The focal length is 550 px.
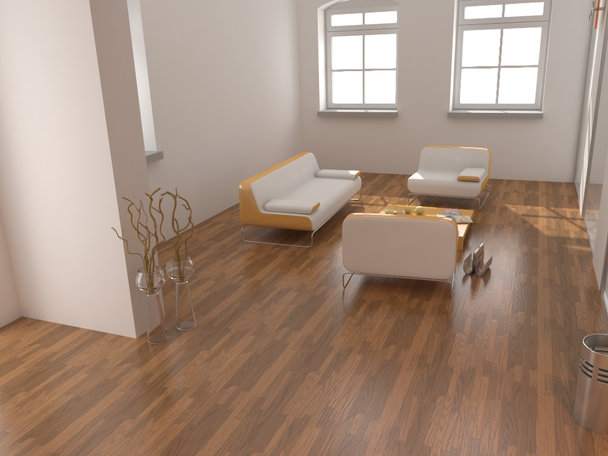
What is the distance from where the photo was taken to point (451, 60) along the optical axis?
8235 mm

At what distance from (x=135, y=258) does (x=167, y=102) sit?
8.43 feet

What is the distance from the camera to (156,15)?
566 cm

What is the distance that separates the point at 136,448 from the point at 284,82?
267 inches

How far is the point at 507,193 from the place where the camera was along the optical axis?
7.64 meters

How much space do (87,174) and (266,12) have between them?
5060 mm

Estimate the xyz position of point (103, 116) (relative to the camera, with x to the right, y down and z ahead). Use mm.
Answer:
(-1282, -710, 3536)

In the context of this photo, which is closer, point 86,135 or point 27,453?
point 27,453

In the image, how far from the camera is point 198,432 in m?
2.98

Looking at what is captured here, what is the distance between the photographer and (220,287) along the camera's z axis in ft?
15.9

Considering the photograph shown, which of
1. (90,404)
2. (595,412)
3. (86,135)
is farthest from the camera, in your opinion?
(86,135)

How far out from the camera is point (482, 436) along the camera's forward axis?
2.88m

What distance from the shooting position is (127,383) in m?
3.45

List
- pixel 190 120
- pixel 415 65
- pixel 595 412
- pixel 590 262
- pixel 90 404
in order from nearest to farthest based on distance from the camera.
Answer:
pixel 595 412, pixel 90 404, pixel 590 262, pixel 190 120, pixel 415 65

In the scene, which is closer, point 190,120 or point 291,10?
point 190,120

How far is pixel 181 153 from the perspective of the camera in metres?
6.26

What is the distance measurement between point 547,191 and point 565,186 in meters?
0.42

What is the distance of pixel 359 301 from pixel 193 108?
3.26 m

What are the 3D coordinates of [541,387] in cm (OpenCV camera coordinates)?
(141, 94, 328)

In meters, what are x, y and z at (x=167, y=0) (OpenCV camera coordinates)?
(-1.43, -2.38, 5.80)

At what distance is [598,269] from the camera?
4.68 m

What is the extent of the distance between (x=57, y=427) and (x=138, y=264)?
125 centimetres

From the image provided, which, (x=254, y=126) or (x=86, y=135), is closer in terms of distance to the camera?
(x=86, y=135)
